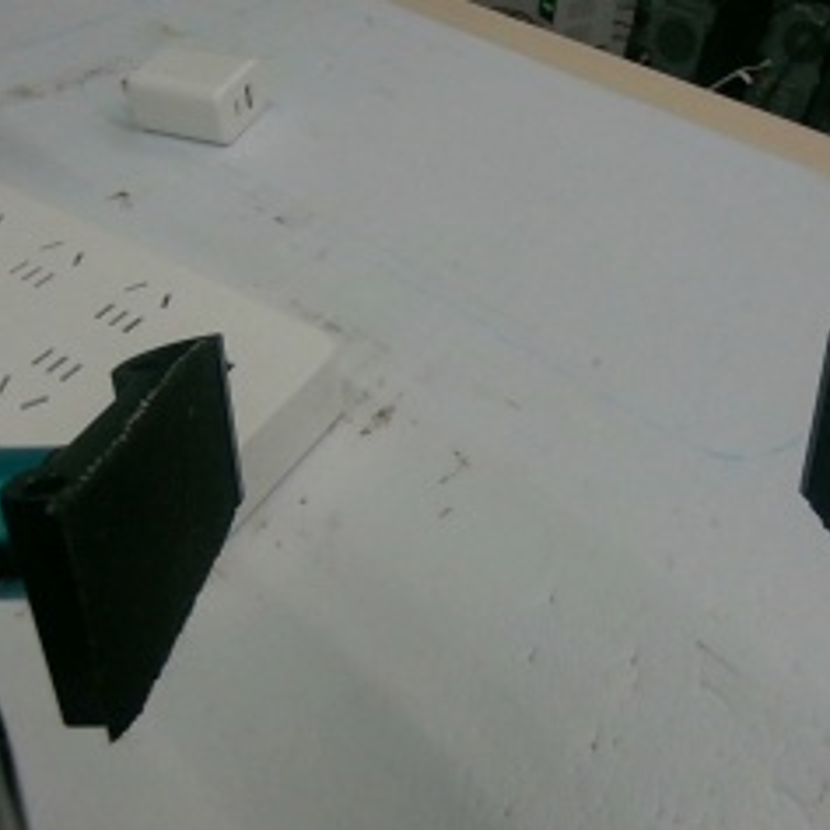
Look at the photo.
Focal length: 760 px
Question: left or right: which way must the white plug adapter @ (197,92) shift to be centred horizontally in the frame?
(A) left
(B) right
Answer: (B) right

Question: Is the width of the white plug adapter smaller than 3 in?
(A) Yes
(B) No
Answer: (A) Yes

